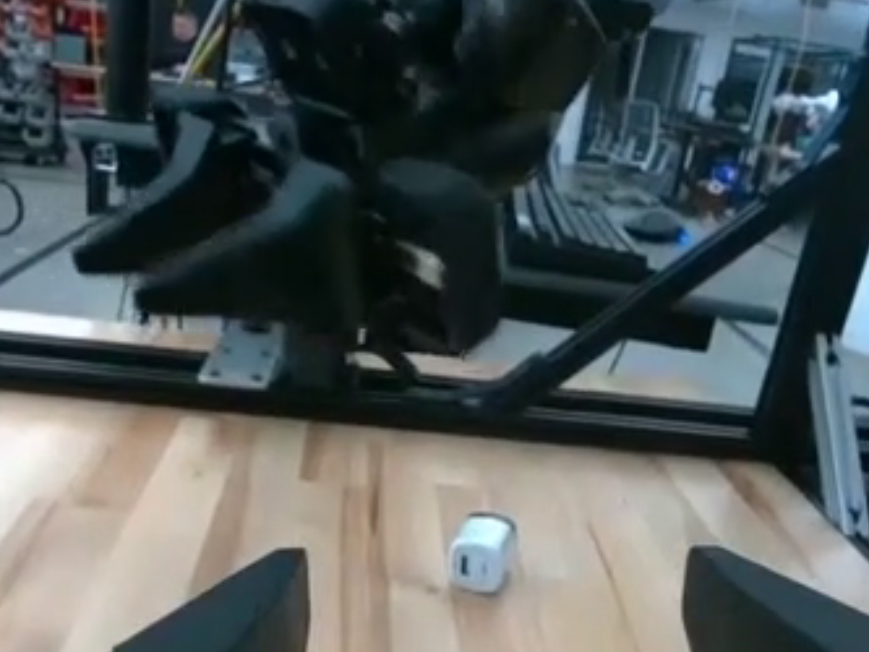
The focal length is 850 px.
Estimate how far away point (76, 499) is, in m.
0.478
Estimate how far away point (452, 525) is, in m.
0.505
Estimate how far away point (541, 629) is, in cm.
42.1
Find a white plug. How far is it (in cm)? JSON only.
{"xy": [486, 541], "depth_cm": 43.8}
